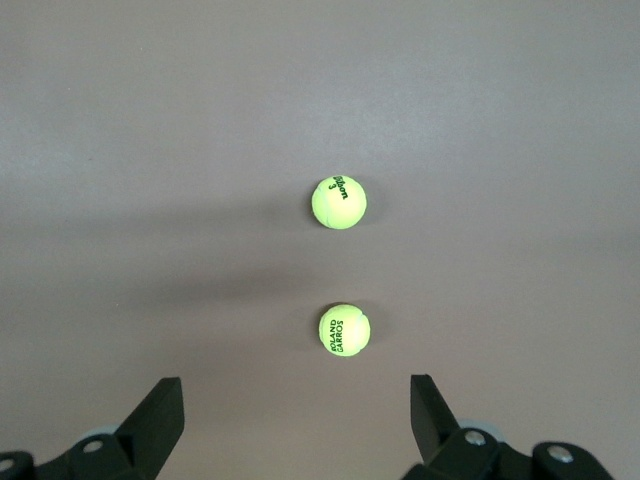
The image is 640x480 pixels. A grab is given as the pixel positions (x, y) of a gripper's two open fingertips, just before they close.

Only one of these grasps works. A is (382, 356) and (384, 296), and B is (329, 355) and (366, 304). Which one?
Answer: B

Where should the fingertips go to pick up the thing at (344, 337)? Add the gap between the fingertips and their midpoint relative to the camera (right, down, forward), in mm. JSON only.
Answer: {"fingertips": [[312, 334], [376, 322]], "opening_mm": 88, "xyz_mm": [30, 117, 525]}

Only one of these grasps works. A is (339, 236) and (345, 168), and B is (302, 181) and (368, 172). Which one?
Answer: A

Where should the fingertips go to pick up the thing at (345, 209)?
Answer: [[310, 222], [367, 182]]

